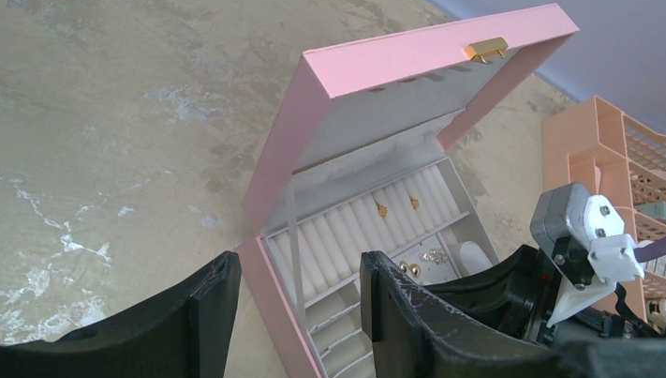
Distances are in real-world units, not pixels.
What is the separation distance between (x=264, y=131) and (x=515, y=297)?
28.9 cm

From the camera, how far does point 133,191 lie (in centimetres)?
35.6

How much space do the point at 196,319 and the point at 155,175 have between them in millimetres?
311

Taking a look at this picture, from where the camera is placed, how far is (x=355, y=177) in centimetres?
36.3

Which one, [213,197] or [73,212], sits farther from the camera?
[213,197]

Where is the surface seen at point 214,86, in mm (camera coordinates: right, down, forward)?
(-125, -107, 420)

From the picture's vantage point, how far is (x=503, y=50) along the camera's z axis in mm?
235

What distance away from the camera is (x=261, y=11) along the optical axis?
475mm

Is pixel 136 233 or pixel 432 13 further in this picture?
pixel 432 13

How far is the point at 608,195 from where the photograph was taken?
22.76 inches

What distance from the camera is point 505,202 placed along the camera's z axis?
57.0cm

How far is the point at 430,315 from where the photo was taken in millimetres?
88

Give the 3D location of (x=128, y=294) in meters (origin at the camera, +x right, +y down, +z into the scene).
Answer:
(-0.172, 0.088, 0.332)

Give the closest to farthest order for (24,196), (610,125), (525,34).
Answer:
(525,34) < (24,196) < (610,125)

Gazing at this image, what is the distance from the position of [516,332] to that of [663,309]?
51.5 centimetres

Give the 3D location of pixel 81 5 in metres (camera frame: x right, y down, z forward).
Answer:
(-0.244, -0.178, 0.382)

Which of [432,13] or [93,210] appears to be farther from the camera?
[432,13]

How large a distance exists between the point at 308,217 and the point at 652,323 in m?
0.609

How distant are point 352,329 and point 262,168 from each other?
182 millimetres

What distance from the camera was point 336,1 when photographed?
1.755 ft

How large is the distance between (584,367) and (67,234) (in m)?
0.378

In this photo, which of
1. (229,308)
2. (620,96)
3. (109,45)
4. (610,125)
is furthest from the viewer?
(620,96)

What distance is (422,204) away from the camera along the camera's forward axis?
41.2cm
